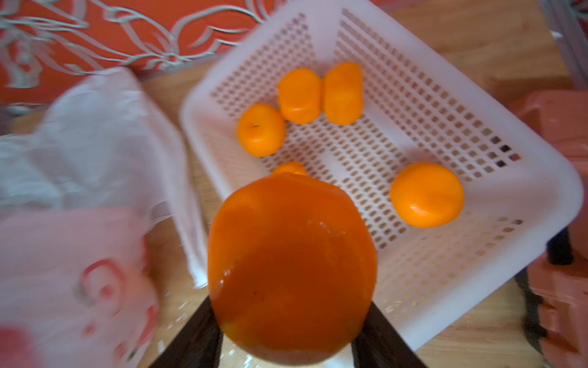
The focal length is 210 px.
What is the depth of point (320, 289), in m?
0.065
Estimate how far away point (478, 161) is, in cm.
22.6
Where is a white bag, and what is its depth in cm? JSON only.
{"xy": [95, 175], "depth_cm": 39.0}
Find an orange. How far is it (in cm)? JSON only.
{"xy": [292, 258], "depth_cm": 6.6}
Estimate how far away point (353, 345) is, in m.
0.083
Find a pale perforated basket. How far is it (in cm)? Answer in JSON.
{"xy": [431, 118], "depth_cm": 24.1}
